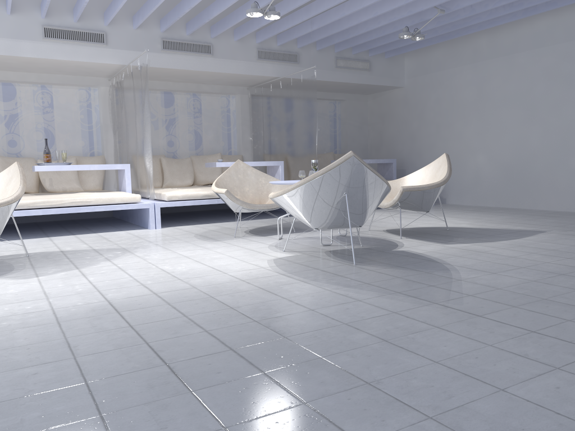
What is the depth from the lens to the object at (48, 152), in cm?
591.6
